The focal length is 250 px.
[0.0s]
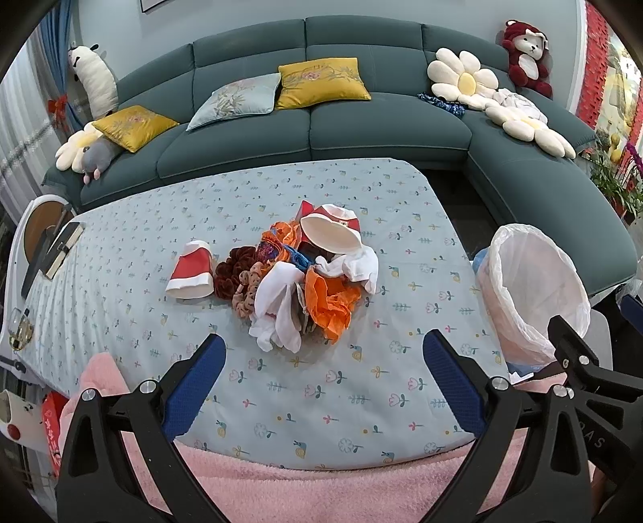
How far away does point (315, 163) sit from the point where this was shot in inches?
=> 21.8
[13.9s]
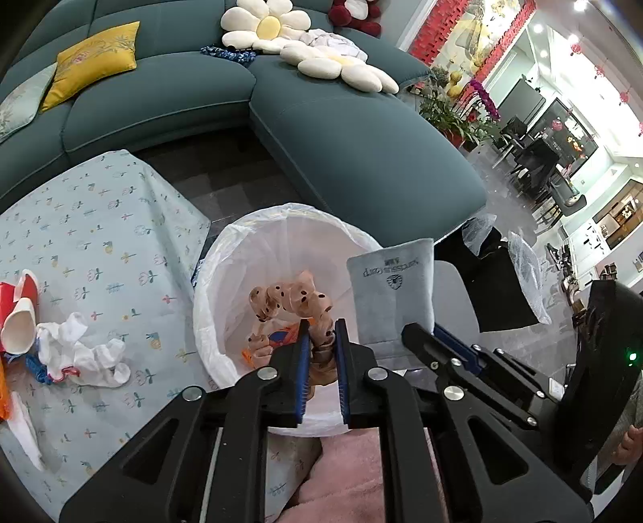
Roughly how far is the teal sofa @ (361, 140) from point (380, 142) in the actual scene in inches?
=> 2.4
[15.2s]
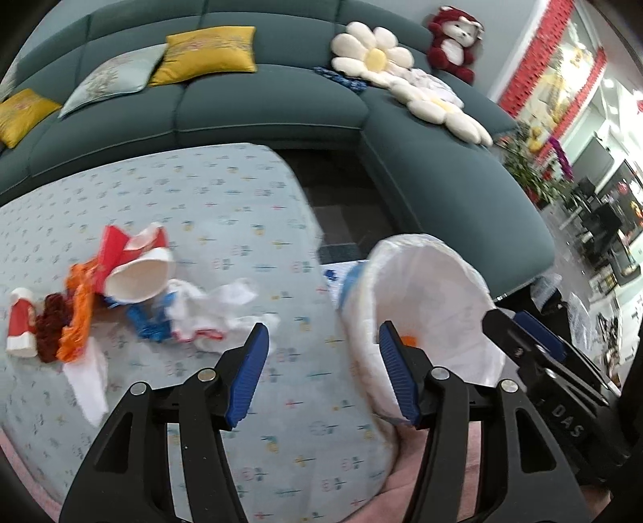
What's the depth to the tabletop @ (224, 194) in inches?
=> 13.2
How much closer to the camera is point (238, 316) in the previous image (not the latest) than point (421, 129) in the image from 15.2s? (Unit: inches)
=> 14.3
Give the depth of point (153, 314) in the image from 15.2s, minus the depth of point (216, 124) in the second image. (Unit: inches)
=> -21.1
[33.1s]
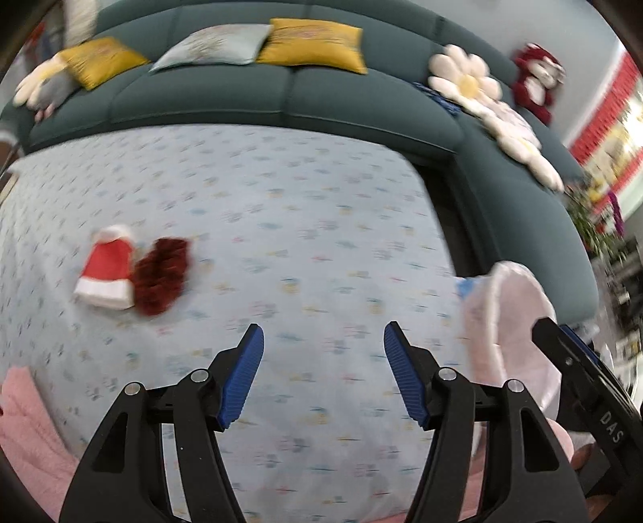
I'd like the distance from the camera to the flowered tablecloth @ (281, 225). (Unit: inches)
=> 11.8
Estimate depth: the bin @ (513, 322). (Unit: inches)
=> 15.3
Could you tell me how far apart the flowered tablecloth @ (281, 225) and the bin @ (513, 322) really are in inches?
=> 19.1
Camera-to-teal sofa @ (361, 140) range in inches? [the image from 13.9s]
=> 22.8
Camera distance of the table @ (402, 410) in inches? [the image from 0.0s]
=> 9.2
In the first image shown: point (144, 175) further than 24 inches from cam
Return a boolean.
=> True
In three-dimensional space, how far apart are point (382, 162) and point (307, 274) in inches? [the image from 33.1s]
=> 10.7
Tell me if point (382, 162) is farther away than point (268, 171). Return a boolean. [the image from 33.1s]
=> True
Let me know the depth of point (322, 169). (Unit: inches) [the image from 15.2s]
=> 44.7
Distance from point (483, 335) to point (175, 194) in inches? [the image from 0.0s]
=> 27.9
